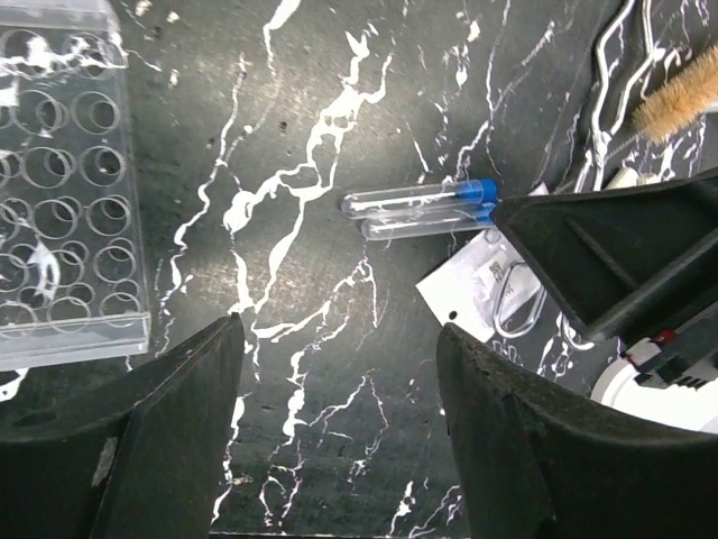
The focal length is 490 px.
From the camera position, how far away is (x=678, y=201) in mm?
177

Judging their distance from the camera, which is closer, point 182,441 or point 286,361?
point 182,441

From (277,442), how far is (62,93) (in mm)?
202

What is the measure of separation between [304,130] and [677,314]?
0.170 metres

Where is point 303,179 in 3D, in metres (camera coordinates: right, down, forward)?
(-0.027, -0.044, 0.236)

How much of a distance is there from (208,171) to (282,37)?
68 millimetres

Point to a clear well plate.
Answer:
(11, 191)

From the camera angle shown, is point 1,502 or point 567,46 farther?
point 567,46

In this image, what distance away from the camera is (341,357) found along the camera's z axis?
271 millimetres

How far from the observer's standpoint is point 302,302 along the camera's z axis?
254 millimetres

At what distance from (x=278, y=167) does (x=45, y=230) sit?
0.105 metres

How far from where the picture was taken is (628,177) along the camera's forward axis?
294mm

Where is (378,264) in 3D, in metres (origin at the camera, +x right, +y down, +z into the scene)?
(0.010, -0.003, 0.263)

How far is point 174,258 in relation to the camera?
0.740 ft

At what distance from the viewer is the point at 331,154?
0.238m

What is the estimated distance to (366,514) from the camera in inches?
12.23

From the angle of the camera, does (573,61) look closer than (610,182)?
Yes

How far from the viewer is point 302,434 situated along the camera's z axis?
277 mm
